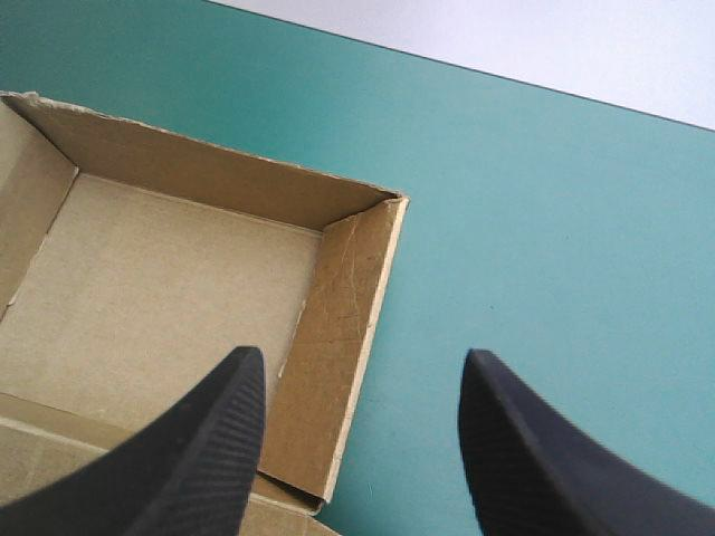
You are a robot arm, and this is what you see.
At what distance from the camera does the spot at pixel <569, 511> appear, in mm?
The spot at pixel <569, 511> sits about 65 mm away.
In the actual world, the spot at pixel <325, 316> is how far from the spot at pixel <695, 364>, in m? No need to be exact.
Just about 0.28 m.
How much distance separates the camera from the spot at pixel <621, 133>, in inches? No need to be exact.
19 in, roughly.
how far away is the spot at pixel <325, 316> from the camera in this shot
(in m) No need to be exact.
Close to 0.36 m.
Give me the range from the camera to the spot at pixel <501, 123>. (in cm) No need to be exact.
I'd estimate 49 cm.
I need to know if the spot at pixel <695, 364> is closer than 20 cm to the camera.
No.
